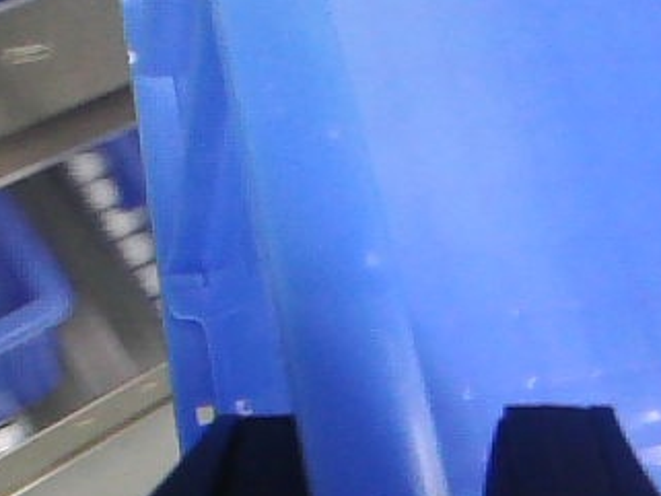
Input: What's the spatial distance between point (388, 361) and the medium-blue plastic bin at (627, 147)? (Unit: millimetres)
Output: 244 millimeters.
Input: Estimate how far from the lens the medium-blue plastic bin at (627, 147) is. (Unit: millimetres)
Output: 327 millimeters.
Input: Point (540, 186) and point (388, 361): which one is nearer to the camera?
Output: Point (388, 361).
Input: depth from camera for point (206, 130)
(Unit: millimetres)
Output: 165 millimeters.
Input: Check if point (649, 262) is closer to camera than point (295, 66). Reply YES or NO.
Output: NO.
